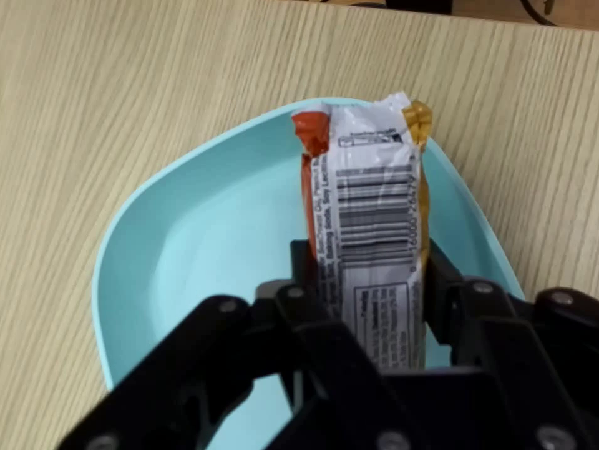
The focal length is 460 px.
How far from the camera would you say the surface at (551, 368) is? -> Approximately 8.8 centimetres
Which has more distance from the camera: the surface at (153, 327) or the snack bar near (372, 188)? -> The surface at (153, 327)
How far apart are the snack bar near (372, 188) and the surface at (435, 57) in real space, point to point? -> Approximately 11.8 centimetres
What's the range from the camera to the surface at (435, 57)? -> Approximately 22.6 centimetres
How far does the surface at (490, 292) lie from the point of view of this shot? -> Approximately 12.3 centimetres
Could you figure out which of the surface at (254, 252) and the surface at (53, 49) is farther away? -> The surface at (53, 49)
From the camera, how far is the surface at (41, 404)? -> Approximately 26.0 centimetres
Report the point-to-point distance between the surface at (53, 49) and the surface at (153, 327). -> Approximately 19.7 centimetres
